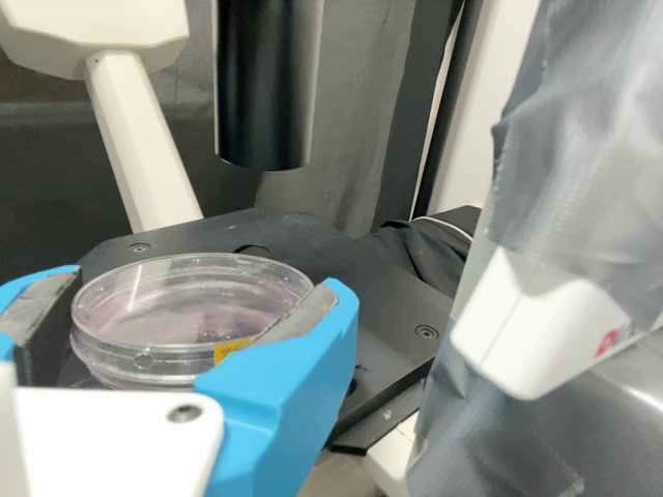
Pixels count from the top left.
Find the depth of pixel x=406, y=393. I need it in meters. 0.209
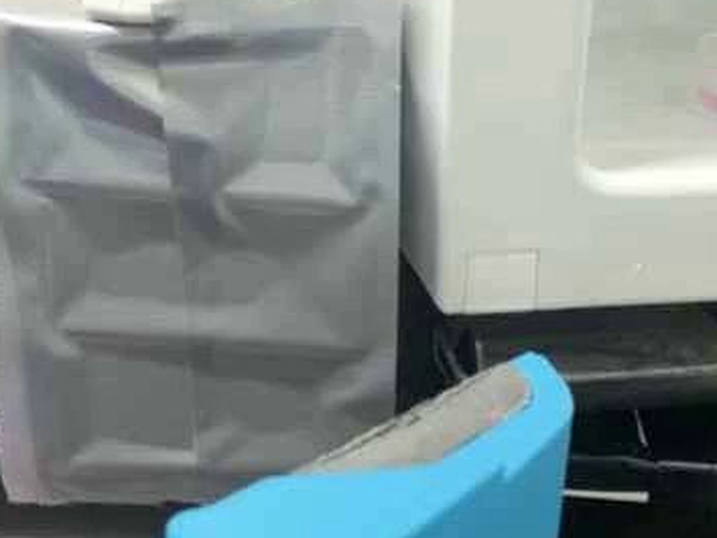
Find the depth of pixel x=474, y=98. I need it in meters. 0.221
